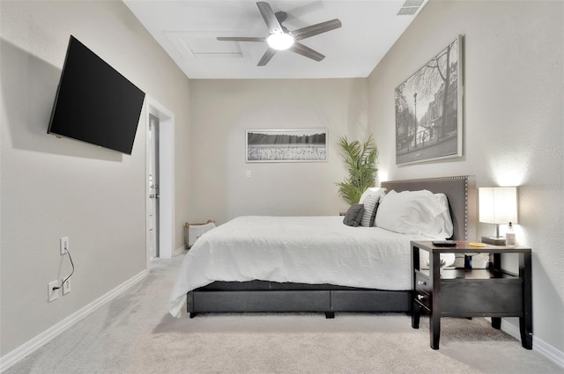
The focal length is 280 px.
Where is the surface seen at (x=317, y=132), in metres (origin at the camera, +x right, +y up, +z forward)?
(0.61, 0.93, 4.83)

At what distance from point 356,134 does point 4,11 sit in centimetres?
429

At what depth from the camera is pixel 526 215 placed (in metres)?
1.77

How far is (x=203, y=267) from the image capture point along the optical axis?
7.02 feet

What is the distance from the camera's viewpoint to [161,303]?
2.49 meters

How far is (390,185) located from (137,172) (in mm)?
3011

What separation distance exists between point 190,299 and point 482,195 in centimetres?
219

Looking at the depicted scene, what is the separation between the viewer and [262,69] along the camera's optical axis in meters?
4.40

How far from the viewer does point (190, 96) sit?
192 inches

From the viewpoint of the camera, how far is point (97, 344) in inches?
72.2

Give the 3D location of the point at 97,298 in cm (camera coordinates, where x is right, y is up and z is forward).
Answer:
(-156, -95, 240)

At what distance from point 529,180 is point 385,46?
270 cm

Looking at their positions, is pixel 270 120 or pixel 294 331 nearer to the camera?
pixel 294 331

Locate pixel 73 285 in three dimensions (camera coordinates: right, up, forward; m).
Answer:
(-1.56, -0.74, 2.13)

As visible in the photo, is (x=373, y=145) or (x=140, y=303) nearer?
(x=140, y=303)

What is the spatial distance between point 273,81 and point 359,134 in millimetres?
1710

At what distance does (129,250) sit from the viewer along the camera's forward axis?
9.66ft

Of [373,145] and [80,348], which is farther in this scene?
[373,145]

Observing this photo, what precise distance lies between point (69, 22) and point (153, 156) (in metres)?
2.24

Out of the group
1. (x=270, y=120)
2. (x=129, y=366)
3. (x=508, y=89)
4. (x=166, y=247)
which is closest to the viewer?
(x=129, y=366)

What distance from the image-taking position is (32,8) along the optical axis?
5.85ft

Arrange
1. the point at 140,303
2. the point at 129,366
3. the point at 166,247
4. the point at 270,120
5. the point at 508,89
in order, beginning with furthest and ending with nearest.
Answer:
the point at 270,120, the point at 166,247, the point at 140,303, the point at 508,89, the point at 129,366

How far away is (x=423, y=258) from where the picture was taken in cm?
214
